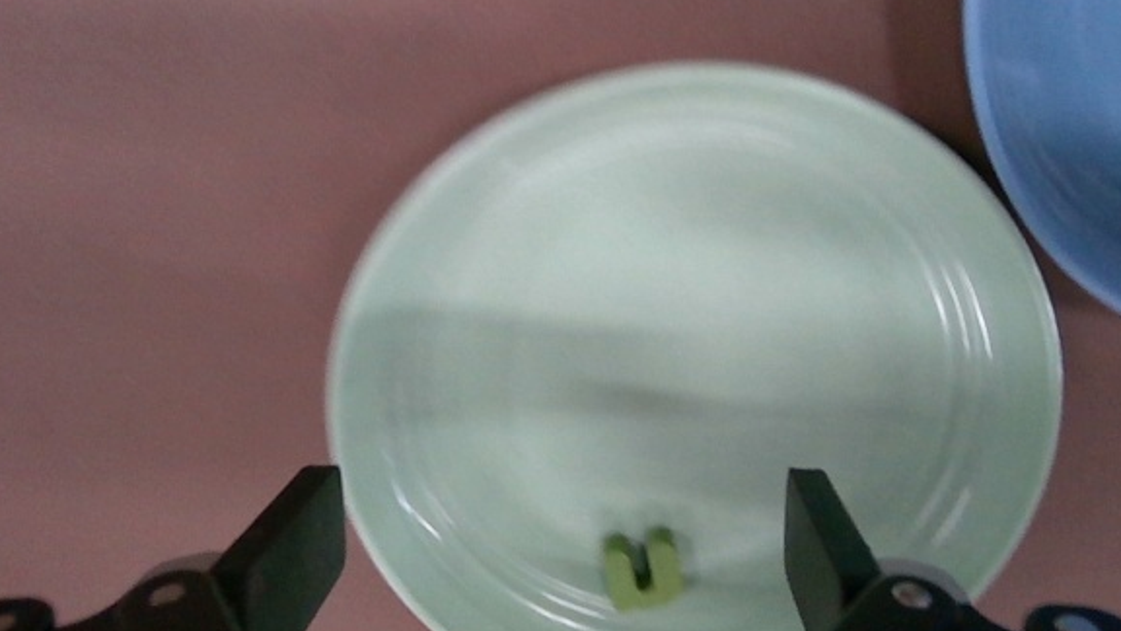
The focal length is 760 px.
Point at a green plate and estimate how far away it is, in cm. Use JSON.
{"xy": [695, 295], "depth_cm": 21.7}
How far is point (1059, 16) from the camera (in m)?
0.193
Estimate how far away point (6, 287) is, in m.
0.223
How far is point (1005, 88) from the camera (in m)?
0.187
